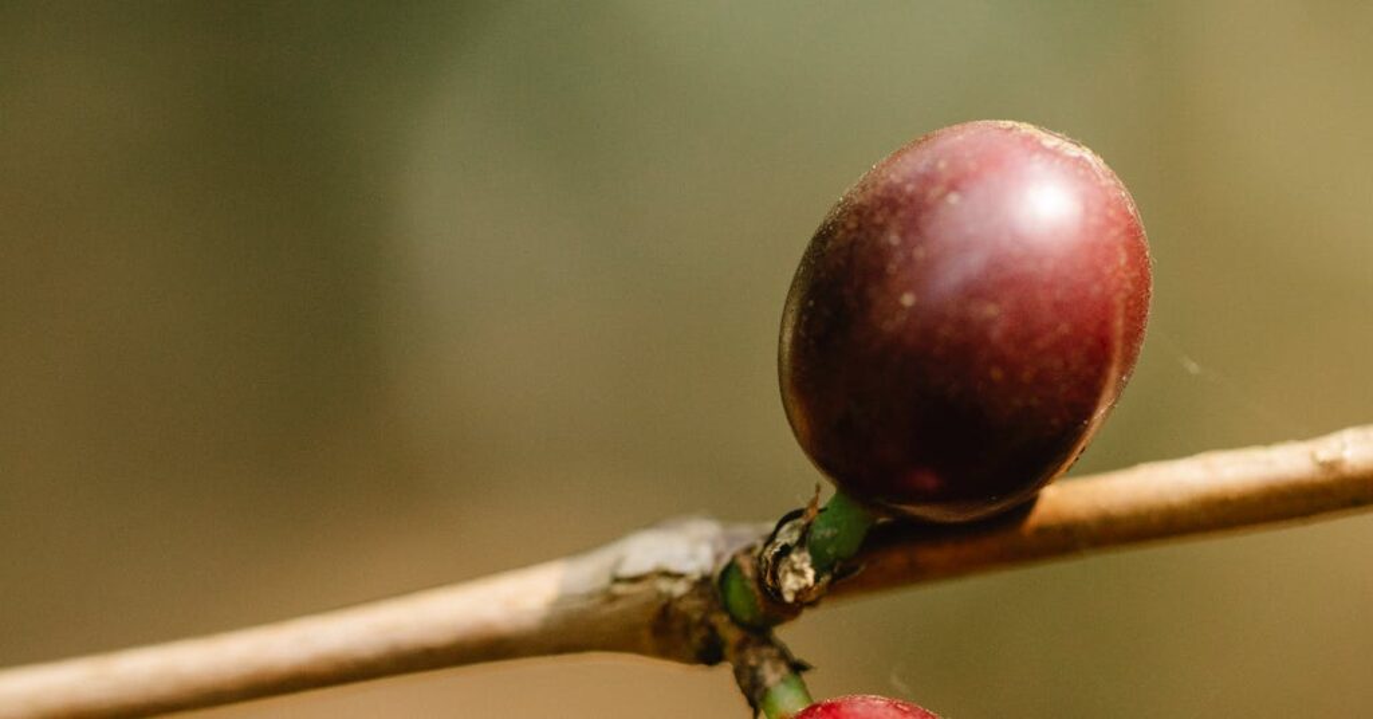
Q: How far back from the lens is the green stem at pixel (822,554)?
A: 6.0 centimeters
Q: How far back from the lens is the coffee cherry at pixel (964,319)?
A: 5.3 centimeters
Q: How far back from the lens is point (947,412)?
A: 5.3 centimeters
